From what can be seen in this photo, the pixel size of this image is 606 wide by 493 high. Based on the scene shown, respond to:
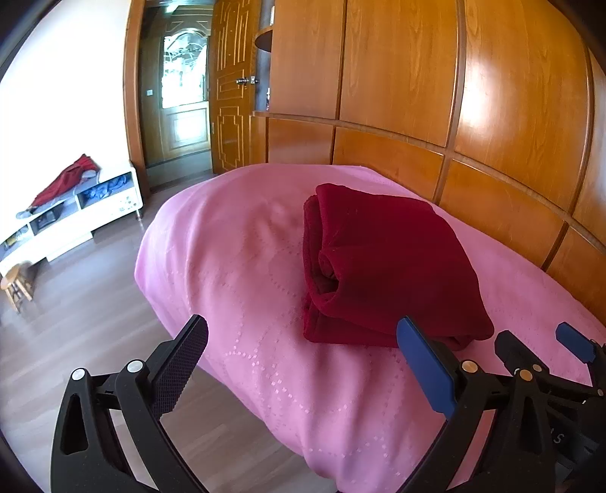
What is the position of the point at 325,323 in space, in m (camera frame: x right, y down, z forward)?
(0.017, 0.055, 0.172)

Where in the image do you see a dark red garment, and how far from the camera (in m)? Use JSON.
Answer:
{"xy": [383, 262], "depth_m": 0.178}

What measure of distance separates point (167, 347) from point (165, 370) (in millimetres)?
12

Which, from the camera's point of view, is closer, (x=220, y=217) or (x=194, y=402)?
(x=220, y=217)

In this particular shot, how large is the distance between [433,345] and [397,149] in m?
0.57

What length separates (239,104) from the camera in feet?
4.68

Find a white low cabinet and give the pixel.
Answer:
(72, 220)

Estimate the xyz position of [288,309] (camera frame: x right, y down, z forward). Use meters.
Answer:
(-0.014, 0.054, 0.213)

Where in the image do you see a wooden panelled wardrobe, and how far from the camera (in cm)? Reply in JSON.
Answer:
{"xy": [436, 95], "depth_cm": 37.4}

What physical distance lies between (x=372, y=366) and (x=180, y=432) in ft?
2.24

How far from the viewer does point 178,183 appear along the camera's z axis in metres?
2.11

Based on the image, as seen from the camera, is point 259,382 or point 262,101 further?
point 262,101

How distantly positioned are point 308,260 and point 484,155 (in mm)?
464

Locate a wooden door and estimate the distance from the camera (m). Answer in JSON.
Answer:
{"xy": [231, 83], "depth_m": 1.426}

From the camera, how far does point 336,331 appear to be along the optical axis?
0.565 ft

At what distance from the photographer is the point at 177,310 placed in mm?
302

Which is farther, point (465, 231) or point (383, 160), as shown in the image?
point (383, 160)

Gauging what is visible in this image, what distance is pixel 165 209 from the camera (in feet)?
1.21

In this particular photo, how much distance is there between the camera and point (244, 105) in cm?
136.4

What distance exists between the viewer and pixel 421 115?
43.0cm

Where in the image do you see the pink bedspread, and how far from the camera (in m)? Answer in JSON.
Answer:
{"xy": [242, 266], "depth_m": 0.259}

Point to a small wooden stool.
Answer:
(15, 284)

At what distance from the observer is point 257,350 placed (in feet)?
0.63
